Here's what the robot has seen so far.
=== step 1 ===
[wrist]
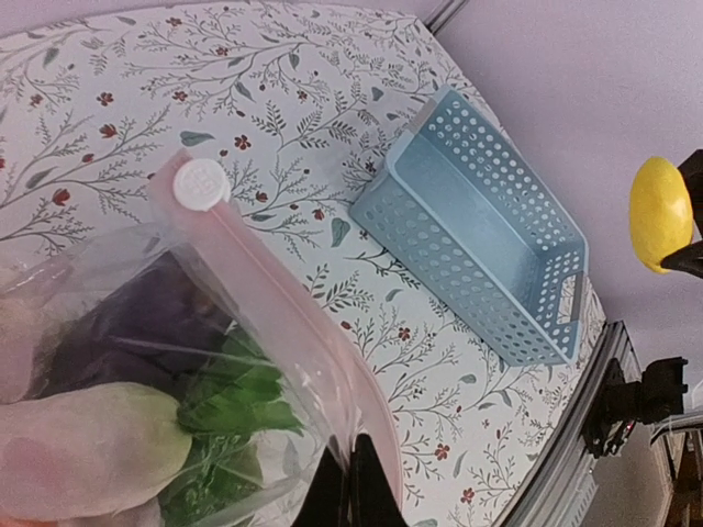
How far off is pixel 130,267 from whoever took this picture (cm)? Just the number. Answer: 24.2
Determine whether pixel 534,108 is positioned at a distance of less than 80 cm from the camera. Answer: yep
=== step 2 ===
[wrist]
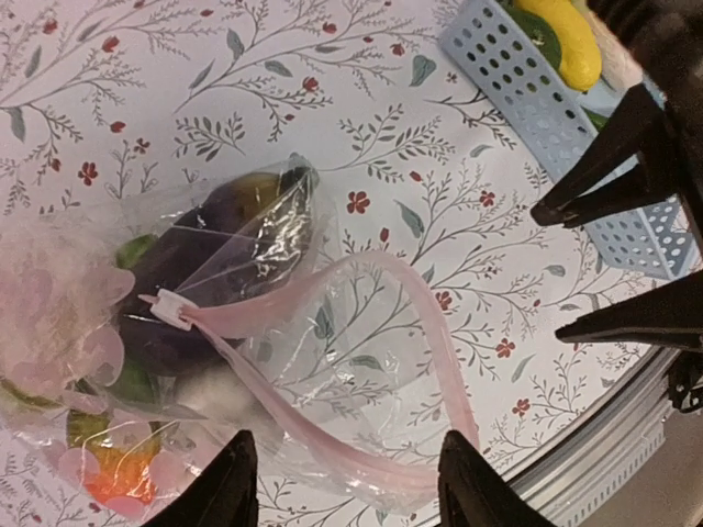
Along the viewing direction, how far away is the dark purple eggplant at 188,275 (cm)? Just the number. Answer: 13.4
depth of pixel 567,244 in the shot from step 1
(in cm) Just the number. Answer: 46.8
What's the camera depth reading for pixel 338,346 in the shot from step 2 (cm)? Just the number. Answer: 25.7
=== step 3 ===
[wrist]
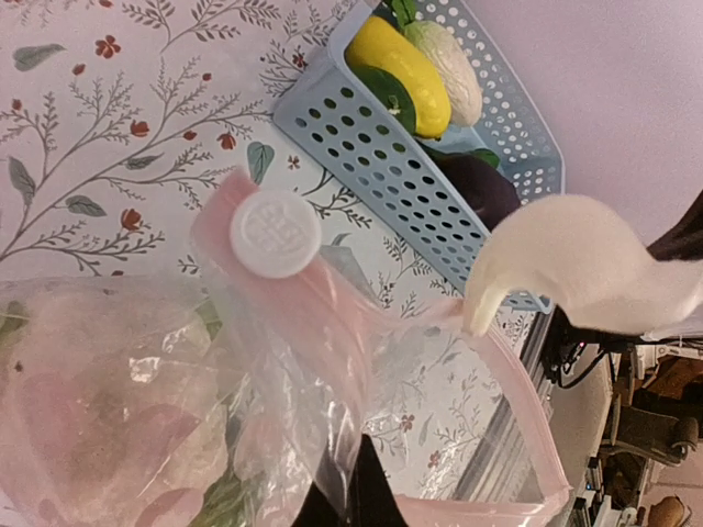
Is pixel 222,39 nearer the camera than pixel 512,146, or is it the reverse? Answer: pixel 222,39
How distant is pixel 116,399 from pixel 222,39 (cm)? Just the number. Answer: 23.2
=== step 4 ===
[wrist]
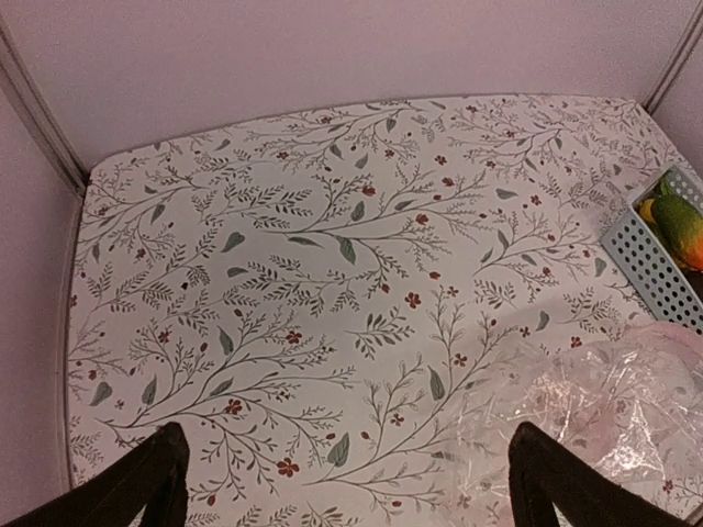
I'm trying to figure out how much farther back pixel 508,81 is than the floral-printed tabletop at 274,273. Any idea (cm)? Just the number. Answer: 16.9
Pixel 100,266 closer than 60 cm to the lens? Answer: yep
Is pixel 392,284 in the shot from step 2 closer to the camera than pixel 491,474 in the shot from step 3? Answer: yep
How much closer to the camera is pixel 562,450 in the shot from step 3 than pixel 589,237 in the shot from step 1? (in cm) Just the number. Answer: 8.9
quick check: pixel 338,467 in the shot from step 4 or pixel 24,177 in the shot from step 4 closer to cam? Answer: pixel 338,467 in the shot from step 4
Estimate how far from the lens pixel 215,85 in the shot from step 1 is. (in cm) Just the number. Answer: 34.0
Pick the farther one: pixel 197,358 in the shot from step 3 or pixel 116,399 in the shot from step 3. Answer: pixel 197,358 in the shot from step 3
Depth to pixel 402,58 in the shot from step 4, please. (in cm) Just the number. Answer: 49.0
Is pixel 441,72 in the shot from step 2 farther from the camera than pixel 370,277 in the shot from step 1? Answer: nope
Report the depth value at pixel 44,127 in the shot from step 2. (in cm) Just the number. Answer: 20.9
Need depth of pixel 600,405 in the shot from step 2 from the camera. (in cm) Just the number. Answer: 31.4
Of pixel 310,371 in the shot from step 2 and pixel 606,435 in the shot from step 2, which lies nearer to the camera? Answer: pixel 310,371 in the shot from step 2
